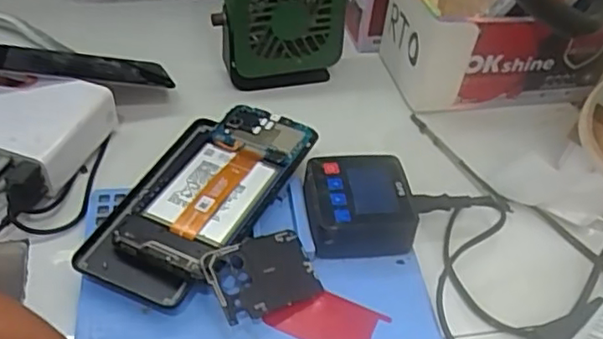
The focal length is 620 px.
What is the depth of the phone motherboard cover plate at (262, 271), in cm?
38.1
